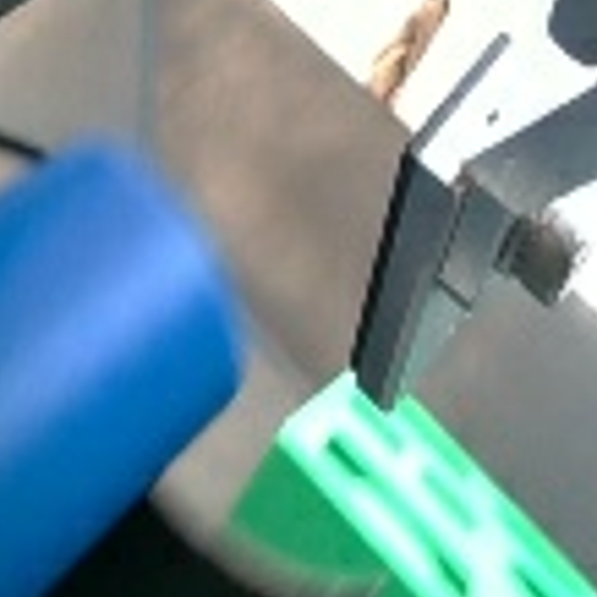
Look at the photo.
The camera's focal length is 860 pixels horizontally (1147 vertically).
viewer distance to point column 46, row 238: 13.7 centimetres
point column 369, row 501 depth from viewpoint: 29.5 centimetres
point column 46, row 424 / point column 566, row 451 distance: 48.1 centimetres
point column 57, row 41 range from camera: 52.4 centimetres
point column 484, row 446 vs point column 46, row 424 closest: point column 46, row 424
